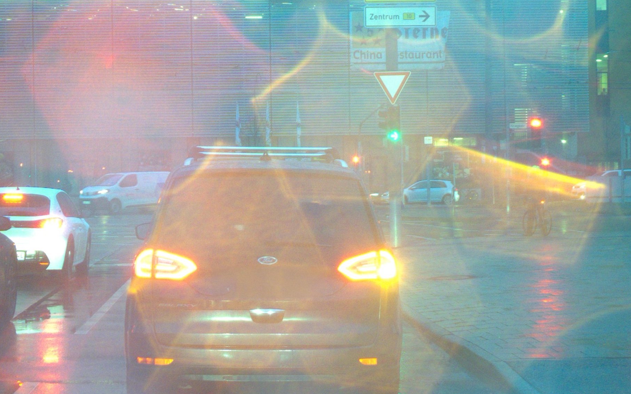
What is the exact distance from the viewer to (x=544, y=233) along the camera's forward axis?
3128cm

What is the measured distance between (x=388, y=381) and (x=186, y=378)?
1213 millimetres

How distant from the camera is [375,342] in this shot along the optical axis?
7.23 meters

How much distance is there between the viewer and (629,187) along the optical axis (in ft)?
203

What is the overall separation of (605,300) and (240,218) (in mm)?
8061

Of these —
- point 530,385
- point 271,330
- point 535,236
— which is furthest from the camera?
point 535,236

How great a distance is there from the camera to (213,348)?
7141mm

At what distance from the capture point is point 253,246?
7.18 meters

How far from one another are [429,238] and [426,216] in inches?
5.3

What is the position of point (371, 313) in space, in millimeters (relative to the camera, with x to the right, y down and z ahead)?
(341, 703, 7193)

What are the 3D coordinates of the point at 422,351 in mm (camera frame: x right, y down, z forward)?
(647, 931, 7214)

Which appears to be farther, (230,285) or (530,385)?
(530,385)

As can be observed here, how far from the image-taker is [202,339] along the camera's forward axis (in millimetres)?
7154

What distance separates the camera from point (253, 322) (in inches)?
279

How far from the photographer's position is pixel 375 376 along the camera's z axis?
7.18 m

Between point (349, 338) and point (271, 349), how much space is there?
19.4 inches

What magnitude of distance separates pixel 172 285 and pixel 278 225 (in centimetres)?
73

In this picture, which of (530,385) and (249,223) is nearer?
(249,223)

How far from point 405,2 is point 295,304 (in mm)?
20308

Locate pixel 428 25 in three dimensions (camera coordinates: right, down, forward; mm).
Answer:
(2547, -3828, 26714)

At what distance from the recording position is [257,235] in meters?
7.17

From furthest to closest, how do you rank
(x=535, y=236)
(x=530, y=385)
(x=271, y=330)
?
(x=535, y=236)
(x=530, y=385)
(x=271, y=330)
